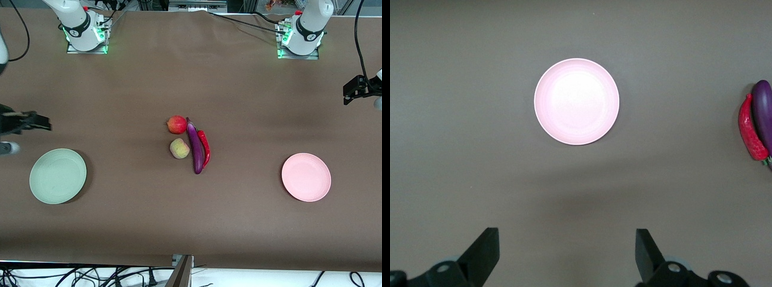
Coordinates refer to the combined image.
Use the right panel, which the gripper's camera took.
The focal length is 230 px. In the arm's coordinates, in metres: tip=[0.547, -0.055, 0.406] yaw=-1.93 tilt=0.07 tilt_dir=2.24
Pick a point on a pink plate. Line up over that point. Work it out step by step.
Pink plate: pixel (577, 101)
Going straight down, the gripper lands at: (585, 146)
Offset right in the picture: about -0.015 m
Offset up in the picture: about 0.108 m
Picture right, in the arm's axes = (cos(yaw), sin(yaw)) = (cos(-1.93), sin(-1.93)) = (-0.352, -0.936)
Picture up, in the arm's axes = (-sin(yaw), cos(yaw)) = (0.936, -0.352)
Move = offset right * picture right + offset up * picture up = -0.015 * (-0.352, -0.936) + 0.108 * (0.936, -0.352) = (0.106, -0.024) m
Target = tip + move = (0.547, -0.055) + (0.106, -0.024) = (0.653, -0.079) m
Distance to move = sqrt(0.106^2 + (-0.024)^2) = 0.109 m
Lined up to begin with (within 0.02 m)? 0.109 >= 0.02, so no
